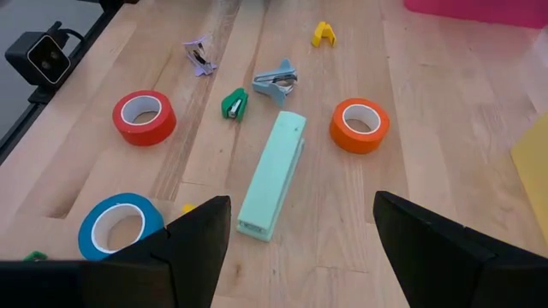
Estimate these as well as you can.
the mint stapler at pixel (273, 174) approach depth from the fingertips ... 12 cm.
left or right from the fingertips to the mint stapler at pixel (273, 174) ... Left.
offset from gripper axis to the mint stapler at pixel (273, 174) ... Left: 1 cm, down: 4 cm.
